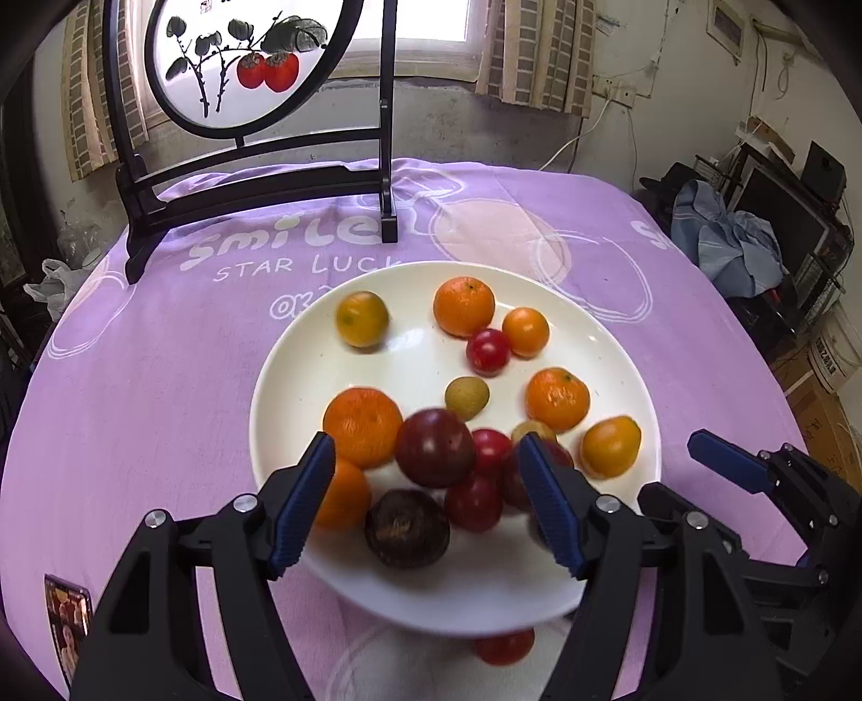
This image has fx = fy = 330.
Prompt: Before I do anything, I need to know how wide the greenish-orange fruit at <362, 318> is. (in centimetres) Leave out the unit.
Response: 3.7

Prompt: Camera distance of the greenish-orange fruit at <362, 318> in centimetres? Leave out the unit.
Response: 20.9

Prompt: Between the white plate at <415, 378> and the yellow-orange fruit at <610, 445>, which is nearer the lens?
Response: yellow-orange fruit

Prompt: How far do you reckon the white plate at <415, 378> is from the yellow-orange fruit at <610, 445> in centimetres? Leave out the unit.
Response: 13.4

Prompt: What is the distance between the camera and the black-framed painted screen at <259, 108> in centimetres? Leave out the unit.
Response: 24.3

